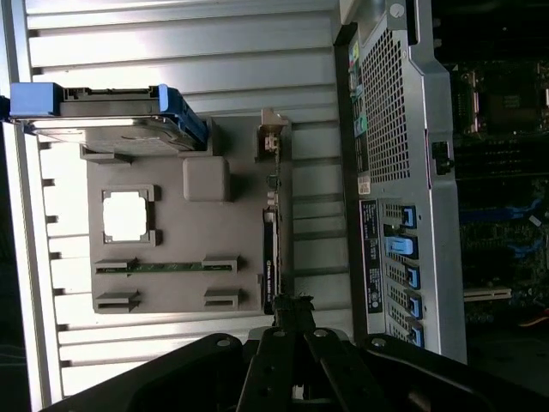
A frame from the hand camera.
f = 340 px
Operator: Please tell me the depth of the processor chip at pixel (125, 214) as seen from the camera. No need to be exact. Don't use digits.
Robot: thirty-four centimetres
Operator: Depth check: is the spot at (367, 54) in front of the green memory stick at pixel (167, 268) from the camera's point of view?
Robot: yes
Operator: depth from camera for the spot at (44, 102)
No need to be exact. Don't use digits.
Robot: twenty centimetres
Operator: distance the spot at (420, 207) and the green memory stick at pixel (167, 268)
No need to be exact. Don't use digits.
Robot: twenty-five centimetres
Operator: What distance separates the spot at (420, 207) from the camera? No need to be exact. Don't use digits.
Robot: twenty-one centimetres
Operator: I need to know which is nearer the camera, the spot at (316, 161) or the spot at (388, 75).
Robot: the spot at (388, 75)
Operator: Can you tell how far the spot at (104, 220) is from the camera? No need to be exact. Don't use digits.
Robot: thirty-four centimetres
